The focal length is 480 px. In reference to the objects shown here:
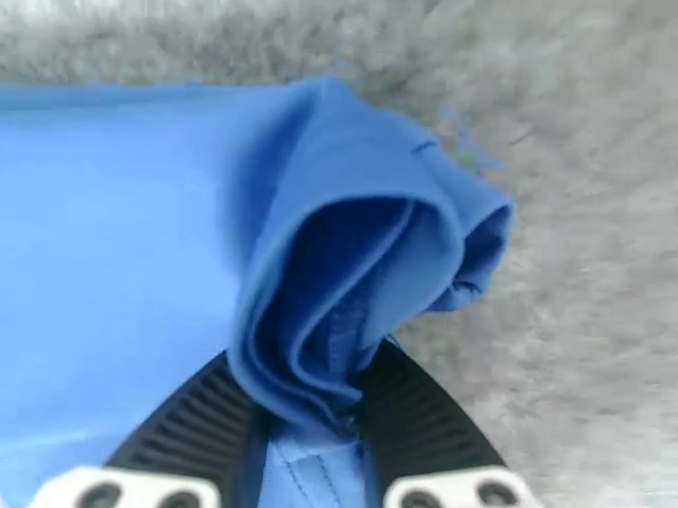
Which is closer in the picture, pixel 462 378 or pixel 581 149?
pixel 581 149

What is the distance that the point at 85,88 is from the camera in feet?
0.360

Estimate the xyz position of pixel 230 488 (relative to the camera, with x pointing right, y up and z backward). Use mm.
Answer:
(-19, -38, -78)

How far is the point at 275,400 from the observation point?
108 mm

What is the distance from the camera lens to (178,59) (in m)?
0.109

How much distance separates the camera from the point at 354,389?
0.356ft

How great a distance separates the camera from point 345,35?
0.106 meters

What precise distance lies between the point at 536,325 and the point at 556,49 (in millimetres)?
79

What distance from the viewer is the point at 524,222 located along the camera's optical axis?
0.128 metres

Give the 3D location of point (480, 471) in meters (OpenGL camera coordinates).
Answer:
(0.022, -0.036, -0.080)

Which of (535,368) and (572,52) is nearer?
(572,52)

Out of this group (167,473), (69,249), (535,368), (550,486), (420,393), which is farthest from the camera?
(550,486)

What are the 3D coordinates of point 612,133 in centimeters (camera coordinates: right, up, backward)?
(6.3, 2.9, -11.5)

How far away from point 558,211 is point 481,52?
4.7 cm

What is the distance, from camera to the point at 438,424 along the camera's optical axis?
0.303 feet

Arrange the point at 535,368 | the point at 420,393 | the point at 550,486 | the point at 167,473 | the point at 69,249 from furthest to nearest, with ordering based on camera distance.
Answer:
the point at 550,486, the point at 535,368, the point at 69,249, the point at 420,393, the point at 167,473

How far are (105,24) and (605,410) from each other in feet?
0.610

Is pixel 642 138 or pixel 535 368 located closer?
pixel 642 138

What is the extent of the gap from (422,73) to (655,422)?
0.483ft

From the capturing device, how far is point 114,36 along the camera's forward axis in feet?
0.352

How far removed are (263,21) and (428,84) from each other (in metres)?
0.039

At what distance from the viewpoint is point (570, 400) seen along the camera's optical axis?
0.163 meters

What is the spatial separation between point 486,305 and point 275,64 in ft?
0.293
